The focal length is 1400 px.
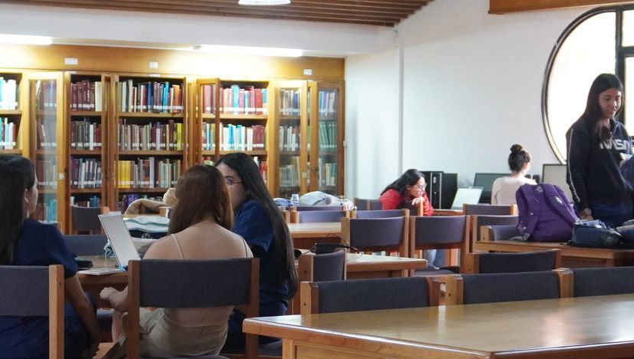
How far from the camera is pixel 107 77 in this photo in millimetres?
12565

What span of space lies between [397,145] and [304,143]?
0.95 meters

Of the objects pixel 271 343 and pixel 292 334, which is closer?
pixel 292 334

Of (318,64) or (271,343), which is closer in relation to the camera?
(271,343)

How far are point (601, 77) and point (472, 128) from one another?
264 inches

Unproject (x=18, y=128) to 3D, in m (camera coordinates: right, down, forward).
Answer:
(-2.57, -0.44, 12.07)

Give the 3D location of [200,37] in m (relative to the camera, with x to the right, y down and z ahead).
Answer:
(-1.06, -1.29, 12.87)

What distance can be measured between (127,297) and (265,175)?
888cm

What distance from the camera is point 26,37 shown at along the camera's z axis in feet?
39.4

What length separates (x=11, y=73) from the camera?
12.1 meters

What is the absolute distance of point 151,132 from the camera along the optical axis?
42.2 feet

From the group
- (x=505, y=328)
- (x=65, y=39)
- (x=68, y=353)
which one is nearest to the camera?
(x=505, y=328)

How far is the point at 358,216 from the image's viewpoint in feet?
25.6

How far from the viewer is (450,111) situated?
1335 cm

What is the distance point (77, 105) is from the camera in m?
12.4

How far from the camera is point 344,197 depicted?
1421 cm

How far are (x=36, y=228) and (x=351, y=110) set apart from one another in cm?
1011

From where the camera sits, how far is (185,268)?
444cm

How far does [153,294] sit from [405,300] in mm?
886

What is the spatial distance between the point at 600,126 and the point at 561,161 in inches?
227

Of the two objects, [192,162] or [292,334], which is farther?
[192,162]

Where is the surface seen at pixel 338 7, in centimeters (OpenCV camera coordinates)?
(20, -160, 1322)

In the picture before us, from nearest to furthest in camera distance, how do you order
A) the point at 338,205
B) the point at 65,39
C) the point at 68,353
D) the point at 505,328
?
the point at 505,328
the point at 68,353
the point at 338,205
the point at 65,39
